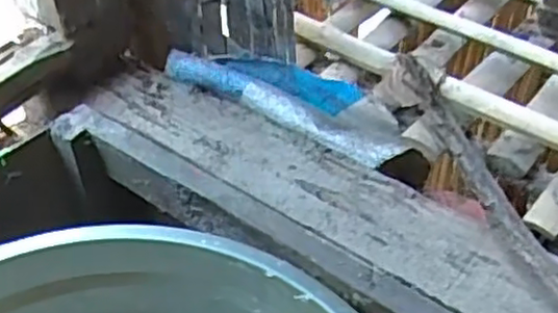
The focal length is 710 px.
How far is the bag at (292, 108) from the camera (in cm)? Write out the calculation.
Endpoints: (174, 49), (404, 154)
Physical size ≈ 25.4 cm
Size in the image = √((404 − 174)² + (154 − 49)²) = 253 px
Distance from the camera = focal length × physical size / size in the image = 710 × 25.4 / 253 = 71.3 cm
